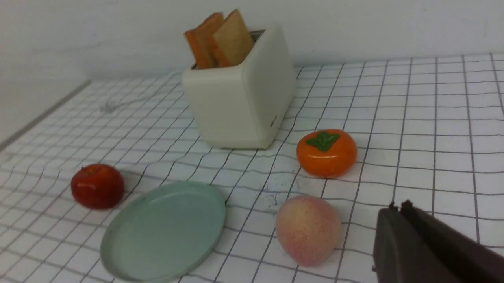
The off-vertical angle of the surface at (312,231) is 38°.
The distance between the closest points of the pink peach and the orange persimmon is 0.091m.
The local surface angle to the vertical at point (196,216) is 88°.
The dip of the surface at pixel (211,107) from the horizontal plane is 89°.
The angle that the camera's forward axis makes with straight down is 56°.
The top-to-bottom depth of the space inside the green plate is 0.012m.
